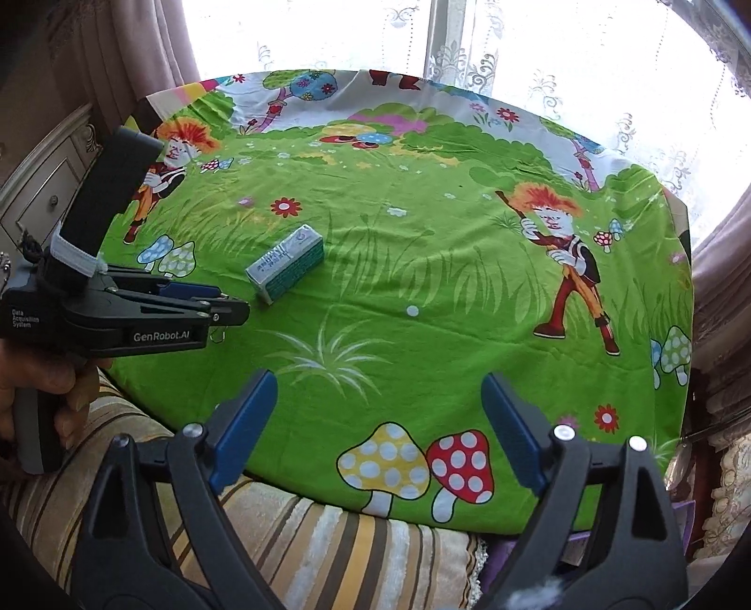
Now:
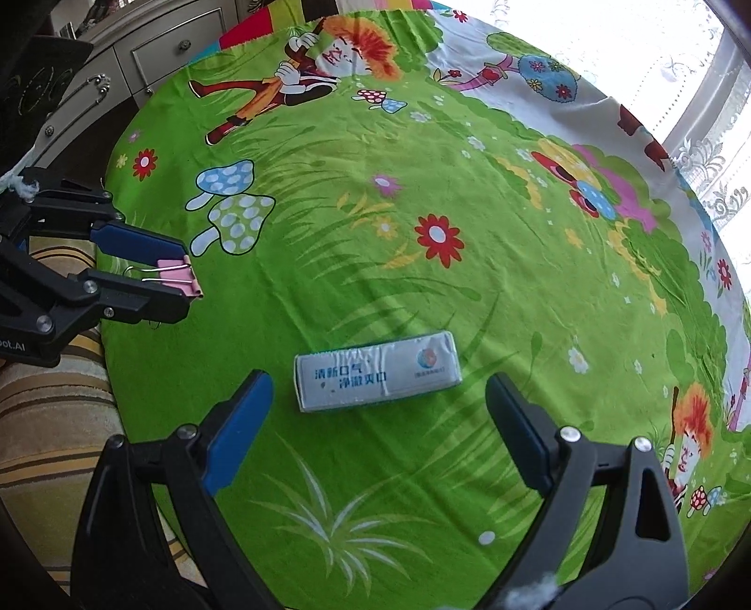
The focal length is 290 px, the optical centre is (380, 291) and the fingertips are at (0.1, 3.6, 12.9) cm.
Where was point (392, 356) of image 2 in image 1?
[284, 243]
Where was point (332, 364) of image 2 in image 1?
[262, 261]
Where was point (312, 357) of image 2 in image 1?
[252, 265]
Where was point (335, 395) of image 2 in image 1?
[270, 270]
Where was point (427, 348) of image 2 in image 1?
[298, 234]
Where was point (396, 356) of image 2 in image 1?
[286, 242]
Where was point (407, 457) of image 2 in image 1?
[330, 295]
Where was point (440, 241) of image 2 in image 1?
[287, 207]
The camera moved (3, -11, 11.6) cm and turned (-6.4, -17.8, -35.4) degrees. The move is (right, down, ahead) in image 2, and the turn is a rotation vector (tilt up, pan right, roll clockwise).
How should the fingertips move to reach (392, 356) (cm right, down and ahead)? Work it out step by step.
Match in image 1: (284, 243)
Lens distortion: small
Corrected for the turn = (284, 243) rotated by (6.4, 17.8, 35.4) degrees = (425, 193)
Disparity in y = 193 - 356 = -163 px
Pixels from centre = 193 - 291 = -98 px
Depth = (focal length × move down - pixels from centre × move ahead) / disparity = (290 × (-11) - (-98) × 11.6) / (-163) = (-3190 - (-1136.8)) / (-163) = -2053.2 / (-163) = 12.6 cm
Right of the camera = (x - centre x) × depth / focal length = (392 - 380) × 12.6 / 290 = 0.5 cm
Down from the camera = (y - centre y) × depth / focal length = (356 - 291) × 12.6 / 290 = 2.8 cm
From the fingertips = (right, down, depth) - fingertips = (0.5, 2.8, 12.6) - (0.1, 3.6, 12.9) = (0.4, -0.8, -0.3) cm
Between the fingers? yes
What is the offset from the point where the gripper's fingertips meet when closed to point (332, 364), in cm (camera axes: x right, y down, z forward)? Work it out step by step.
Match in image 1: (262, 261)
Lens distortion: too large to triangulate
Estimated depth ≈ 11.6 cm
Right of the camera = (x - centre x) × depth / focal length = (332 - 380) × 11.6 / 290 = -1.9 cm
Down from the camera = (y - centre y) × depth / focal length = (364 - 291) × 11.6 / 290 = 2.9 cm
From the fingertips = (right, down, depth) - fingertips = (-1.9, 2.9, 11.6) - (0.1, 3.6, 12.9) = (-2.0, -0.7, -1.3) cm
Between the fingers? maybe
